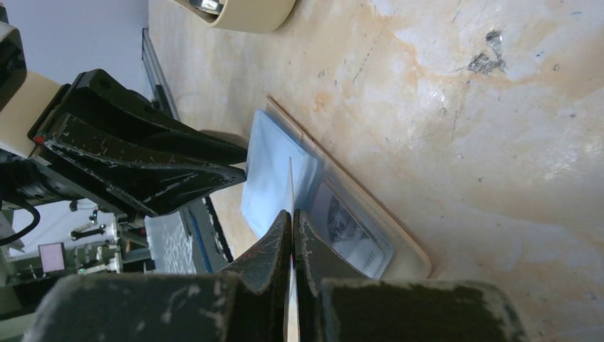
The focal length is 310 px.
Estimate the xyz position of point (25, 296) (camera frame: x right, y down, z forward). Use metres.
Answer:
(-2.825, 1.262, 3.116)

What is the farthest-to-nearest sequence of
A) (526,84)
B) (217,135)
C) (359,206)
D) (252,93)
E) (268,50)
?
1. (217,135)
2. (252,93)
3. (268,50)
4. (359,206)
5. (526,84)

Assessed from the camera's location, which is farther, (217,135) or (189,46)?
(189,46)

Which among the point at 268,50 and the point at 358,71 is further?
the point at 268,50

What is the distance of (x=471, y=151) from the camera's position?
0.104m

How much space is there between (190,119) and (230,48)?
16.7 centimetres

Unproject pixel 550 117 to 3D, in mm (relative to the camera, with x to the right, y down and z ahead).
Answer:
(69, -15, 85)

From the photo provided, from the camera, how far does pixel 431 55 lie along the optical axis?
0.113 meters

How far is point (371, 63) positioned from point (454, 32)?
39 millimetres

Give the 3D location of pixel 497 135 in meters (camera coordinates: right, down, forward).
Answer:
(0.062, -0.012, 0.097)

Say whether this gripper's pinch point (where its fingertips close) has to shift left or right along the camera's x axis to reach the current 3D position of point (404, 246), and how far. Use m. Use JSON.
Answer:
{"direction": "right", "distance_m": 0.048}

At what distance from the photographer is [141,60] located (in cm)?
72.1

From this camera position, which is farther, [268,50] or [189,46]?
[189,46]

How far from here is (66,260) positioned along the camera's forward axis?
325.2 cm

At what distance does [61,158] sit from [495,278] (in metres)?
0.238

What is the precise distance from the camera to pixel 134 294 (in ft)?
0.104

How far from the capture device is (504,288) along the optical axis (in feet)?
0.325

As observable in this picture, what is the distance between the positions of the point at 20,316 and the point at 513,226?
435.1 cm

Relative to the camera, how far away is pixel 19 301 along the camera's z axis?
3.078 metres

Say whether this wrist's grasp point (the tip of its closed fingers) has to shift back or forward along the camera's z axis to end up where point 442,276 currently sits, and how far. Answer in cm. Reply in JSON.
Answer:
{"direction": "back", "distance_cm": 3.1}

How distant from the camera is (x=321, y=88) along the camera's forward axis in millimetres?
170

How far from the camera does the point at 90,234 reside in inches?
113.55

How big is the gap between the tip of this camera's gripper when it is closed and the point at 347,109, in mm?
59

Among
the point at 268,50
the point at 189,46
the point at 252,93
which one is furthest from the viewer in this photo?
the point at 189,46

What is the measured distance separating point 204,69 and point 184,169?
0.170 metres

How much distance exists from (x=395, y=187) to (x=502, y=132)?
0.047 metres

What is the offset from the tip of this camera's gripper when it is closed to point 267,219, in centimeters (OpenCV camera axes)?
(-2.1, 1.3, 7.5)
